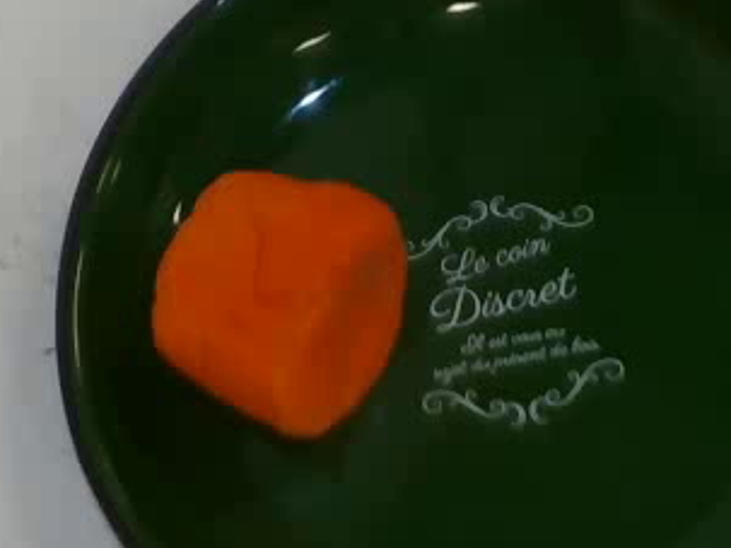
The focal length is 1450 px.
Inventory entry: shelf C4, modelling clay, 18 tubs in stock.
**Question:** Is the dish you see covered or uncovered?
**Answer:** Uncovered

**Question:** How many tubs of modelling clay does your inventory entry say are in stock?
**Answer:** The entry lists 18 tubs of modelling clay in stock.

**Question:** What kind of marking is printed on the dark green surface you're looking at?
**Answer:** White cursive lettering with scrollwork

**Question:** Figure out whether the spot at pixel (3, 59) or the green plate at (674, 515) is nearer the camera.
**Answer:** green plate at (674, 515)

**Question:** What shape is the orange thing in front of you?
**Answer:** It is an irregular, blocky lump with rounded corners.

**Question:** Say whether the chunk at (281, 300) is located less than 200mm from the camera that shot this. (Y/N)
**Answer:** N

